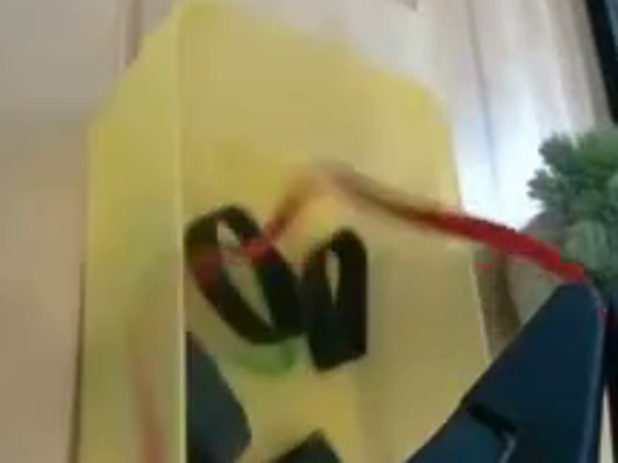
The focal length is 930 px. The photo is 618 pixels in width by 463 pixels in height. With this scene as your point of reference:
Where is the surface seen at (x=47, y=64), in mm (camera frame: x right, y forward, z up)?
(-89, 357, 60)

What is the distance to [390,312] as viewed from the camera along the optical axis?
38.4 cm

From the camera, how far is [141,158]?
1.017 ft

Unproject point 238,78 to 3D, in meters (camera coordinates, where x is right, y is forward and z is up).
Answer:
(-0.024, 0.359, 0.057)

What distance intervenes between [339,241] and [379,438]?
0.260 ft

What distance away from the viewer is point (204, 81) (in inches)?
14.09

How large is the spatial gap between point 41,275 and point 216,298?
5.8 centimetres

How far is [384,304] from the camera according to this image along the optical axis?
0.39 metres

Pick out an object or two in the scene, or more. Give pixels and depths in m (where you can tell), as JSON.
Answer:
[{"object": "red rubber band", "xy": [453, 227]}, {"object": "yellow bin", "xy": [241, 98], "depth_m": 0.370}]

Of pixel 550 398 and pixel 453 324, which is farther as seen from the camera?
pixel 453 324

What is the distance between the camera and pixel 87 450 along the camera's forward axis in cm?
30.8

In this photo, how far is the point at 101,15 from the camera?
14.96 inches

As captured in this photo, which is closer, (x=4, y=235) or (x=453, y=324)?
(x=4, y=235)

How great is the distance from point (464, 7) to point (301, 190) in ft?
0.69

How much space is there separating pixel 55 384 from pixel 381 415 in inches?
4.87

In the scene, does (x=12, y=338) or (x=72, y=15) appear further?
(x=72, y=15)

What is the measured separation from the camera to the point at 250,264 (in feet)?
1.16

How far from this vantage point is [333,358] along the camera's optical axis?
1.206ft
